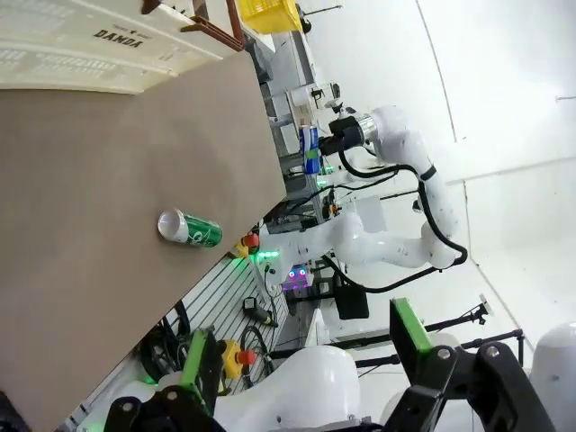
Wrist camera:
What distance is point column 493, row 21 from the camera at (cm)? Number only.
330.5
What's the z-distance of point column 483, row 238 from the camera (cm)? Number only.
467.2
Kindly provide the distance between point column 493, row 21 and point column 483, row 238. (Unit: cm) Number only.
340.4
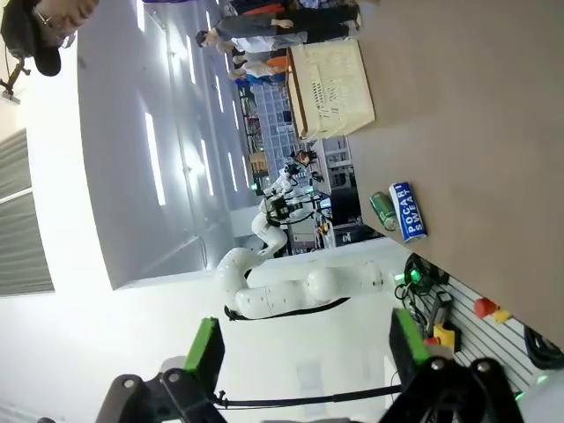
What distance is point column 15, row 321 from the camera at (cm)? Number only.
212.3
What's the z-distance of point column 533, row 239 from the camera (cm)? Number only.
28.4
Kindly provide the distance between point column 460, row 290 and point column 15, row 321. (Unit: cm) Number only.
325.2
